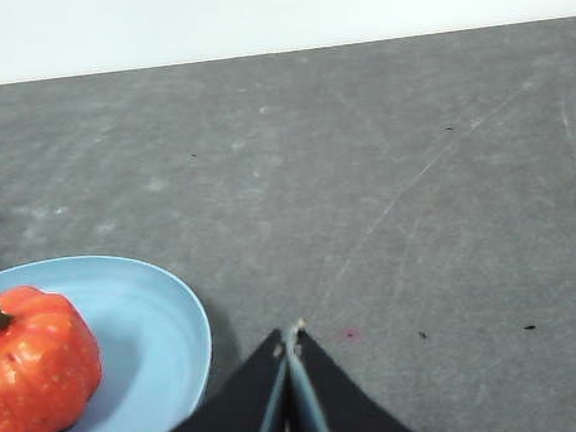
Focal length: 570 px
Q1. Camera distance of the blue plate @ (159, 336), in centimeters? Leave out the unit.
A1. 30.7

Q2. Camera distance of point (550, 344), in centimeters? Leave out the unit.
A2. 27.4

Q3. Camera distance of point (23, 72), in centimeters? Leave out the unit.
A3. 77.3

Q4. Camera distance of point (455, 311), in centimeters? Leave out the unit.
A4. 30.1

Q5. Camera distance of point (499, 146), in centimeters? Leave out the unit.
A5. 44.5

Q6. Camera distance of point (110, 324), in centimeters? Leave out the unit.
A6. 32.4

